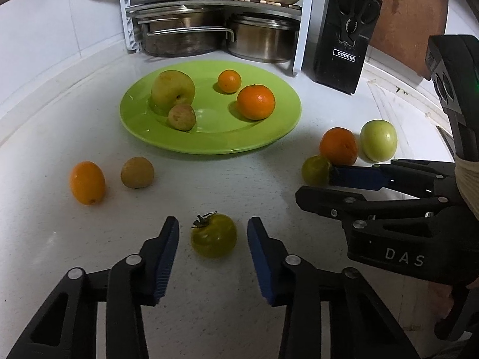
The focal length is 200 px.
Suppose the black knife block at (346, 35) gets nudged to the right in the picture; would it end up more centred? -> no
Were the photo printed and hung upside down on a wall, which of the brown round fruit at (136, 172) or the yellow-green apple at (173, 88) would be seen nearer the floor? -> the yellow-green apple
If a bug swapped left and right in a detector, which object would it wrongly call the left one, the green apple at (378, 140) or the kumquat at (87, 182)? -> the green apple
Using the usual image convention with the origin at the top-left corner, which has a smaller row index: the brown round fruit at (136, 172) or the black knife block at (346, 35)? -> the black knife block
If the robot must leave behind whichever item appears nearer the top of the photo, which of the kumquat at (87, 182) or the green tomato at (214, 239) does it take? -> the green tomato
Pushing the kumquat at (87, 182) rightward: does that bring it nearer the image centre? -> yes
